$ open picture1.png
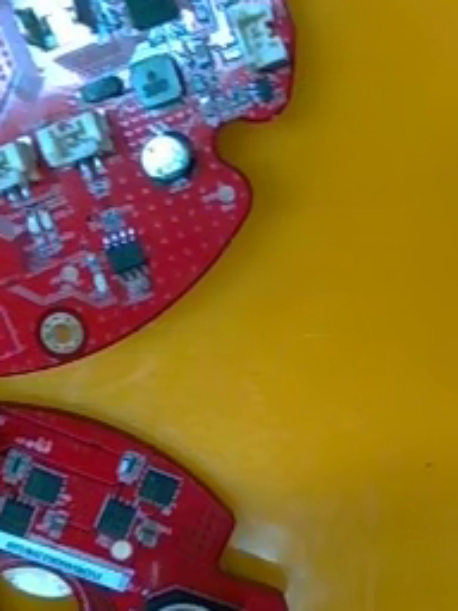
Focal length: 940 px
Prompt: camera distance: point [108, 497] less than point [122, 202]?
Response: no

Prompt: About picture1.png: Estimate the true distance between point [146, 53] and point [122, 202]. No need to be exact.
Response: Just about 20 mm.

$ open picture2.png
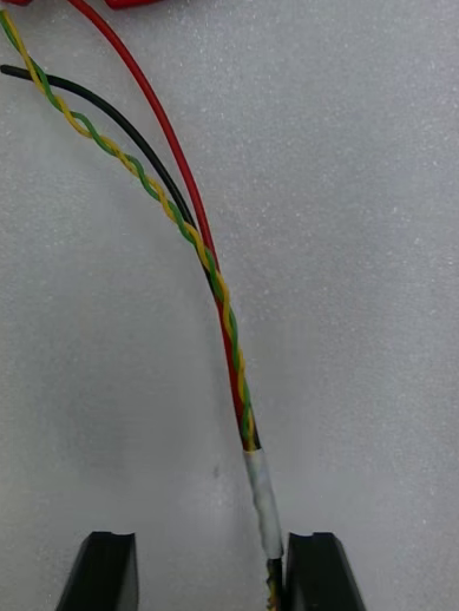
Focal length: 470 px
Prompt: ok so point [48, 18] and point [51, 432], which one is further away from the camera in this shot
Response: Point [51, 432] is deeper.

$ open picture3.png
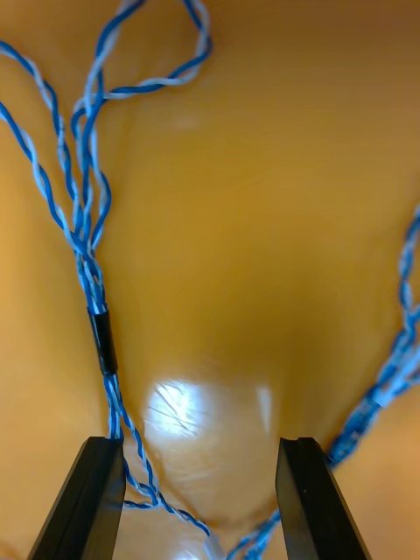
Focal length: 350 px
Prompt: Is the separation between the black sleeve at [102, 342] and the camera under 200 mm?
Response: yes

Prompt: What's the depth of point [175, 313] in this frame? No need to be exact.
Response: Roughly 95 mm.

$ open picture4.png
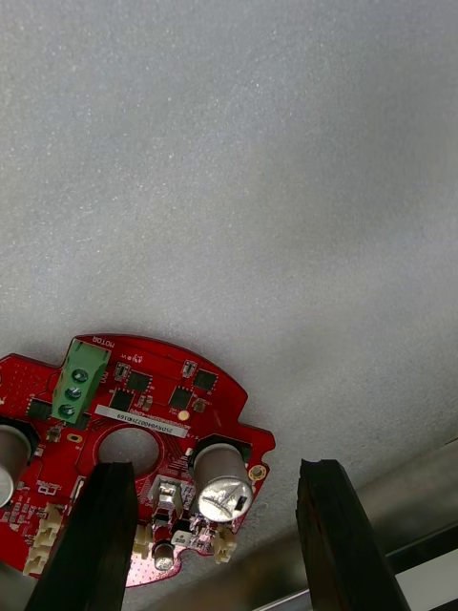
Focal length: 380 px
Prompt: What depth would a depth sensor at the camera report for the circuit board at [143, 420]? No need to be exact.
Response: The circuit board at [143, 420] sits about 111 mm away.

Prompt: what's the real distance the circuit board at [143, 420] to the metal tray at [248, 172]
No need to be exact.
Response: About 76 mm, straight-line.

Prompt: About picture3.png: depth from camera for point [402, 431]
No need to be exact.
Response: Somewhere near 105 mm.

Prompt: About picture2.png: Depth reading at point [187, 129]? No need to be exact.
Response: It's roughly 98 mm from the lens.

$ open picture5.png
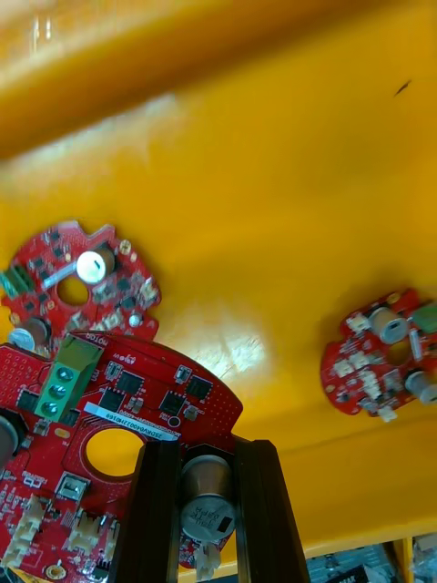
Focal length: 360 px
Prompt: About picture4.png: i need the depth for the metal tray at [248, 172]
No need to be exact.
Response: Its depth is about 93 mm.

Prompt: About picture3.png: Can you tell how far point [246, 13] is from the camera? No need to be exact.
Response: It's roughly 71 mm from the lens.

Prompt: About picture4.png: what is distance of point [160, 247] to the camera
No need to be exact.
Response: The camera is 98 mm from point [160, 247].

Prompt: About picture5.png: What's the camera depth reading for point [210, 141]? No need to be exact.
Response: I'd say 177 mm.

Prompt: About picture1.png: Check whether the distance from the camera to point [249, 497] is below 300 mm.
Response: yes

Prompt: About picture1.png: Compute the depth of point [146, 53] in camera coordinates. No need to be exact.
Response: The depth is 127 mm.

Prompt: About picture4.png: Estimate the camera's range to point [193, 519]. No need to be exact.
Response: Roughly 122 mm.

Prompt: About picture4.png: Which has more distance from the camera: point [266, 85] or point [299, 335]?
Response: Point [299, 335] is further away.

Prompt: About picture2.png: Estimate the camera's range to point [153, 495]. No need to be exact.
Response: Point [153, 495] sits about 117 mm away.

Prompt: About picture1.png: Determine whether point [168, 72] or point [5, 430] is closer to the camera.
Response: That's point [168, 72].

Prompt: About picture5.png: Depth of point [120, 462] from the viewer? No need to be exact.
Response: Close to 269 mm.

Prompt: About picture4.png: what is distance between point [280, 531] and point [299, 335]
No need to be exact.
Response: I'd say 79 mm.

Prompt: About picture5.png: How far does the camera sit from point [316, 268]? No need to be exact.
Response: That's 208 mm.

